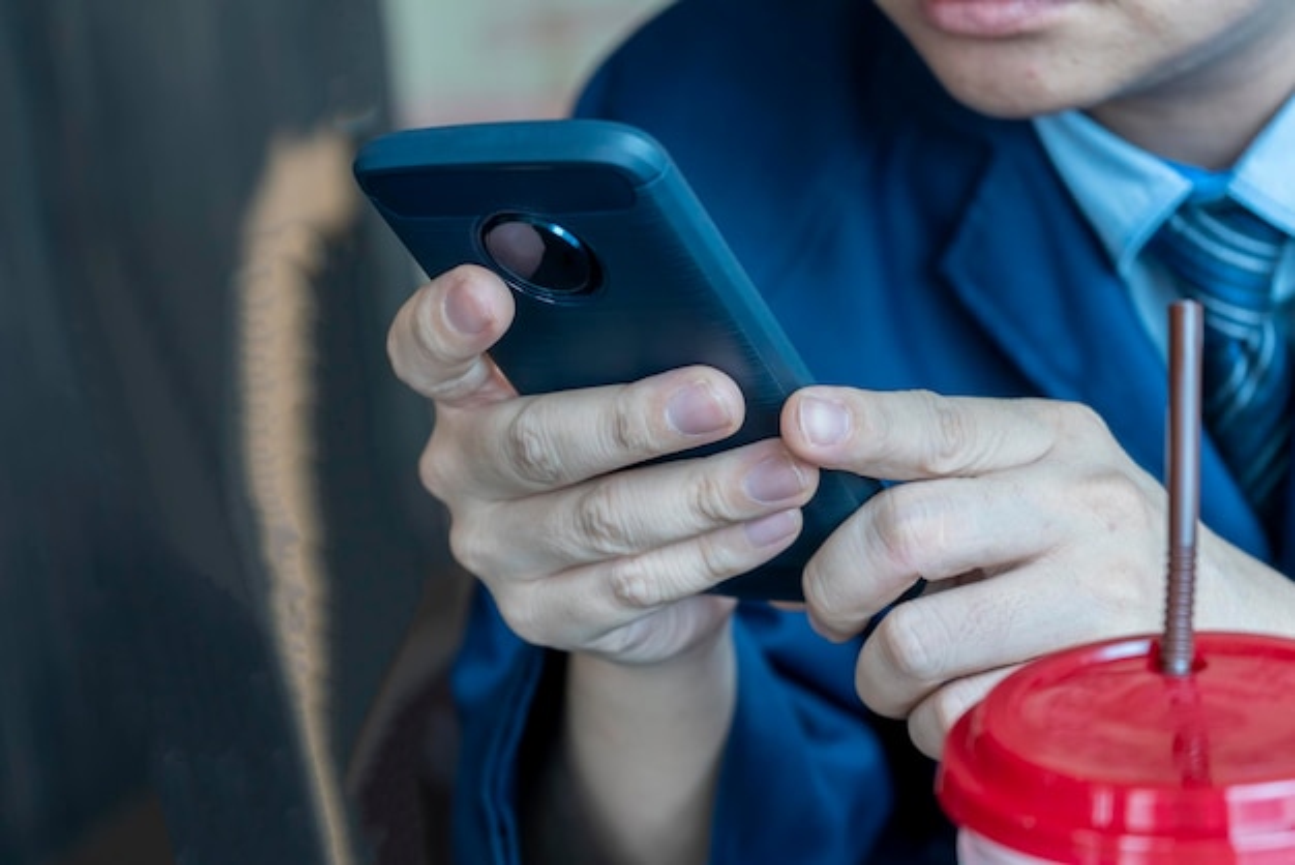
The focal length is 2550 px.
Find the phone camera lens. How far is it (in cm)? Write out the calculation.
Position in the image: (540, 257)
Edges: (483, 226), (596, 286)
Size in pixels = sqrt((596 - 483)^2 + (286 - 226)^2) = 128 px
Actual size ≈ 3.0 cm
Depth = focal length * actual size / size in pixels = 2550 * 3.0 / 128 = 59.8 cm
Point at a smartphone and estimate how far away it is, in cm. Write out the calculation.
Position in the image: (603, 274)
Edges: (420, 129), (863, 501)
Size in pixels = sqrt((863 - 420)^2 + (501 - 129)^2) = 578 px
Actual size ≈ 13.3 cm
Depth = focal length * actual size / size in pixels = 2550 * 13.3 / 578 = 58.7 cm
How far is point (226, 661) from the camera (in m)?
0.72
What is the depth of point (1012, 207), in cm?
83.0
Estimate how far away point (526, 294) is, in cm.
61.7
